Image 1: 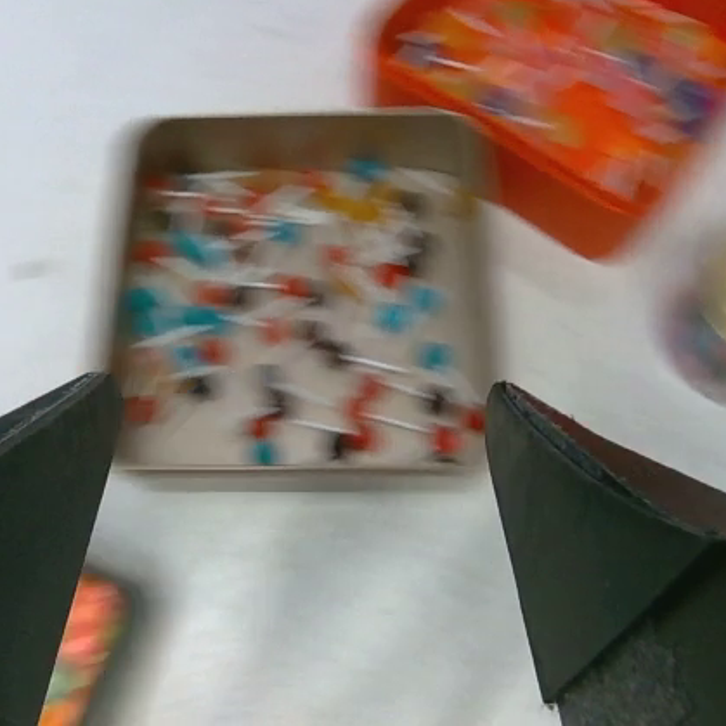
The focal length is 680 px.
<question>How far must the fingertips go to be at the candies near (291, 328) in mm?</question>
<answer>213 mm</answer>
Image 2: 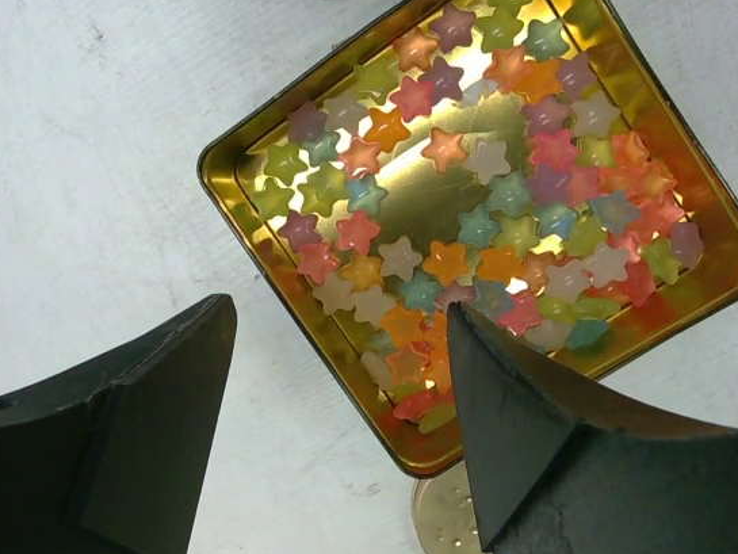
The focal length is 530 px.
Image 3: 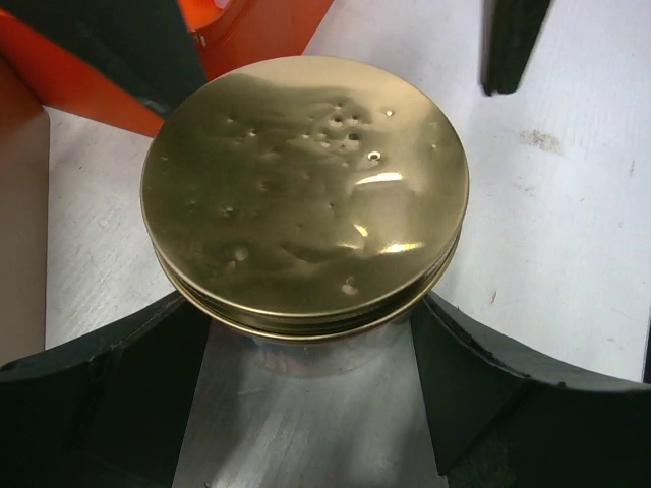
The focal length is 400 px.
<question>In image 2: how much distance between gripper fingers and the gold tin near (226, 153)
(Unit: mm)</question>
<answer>114 mm</answer>
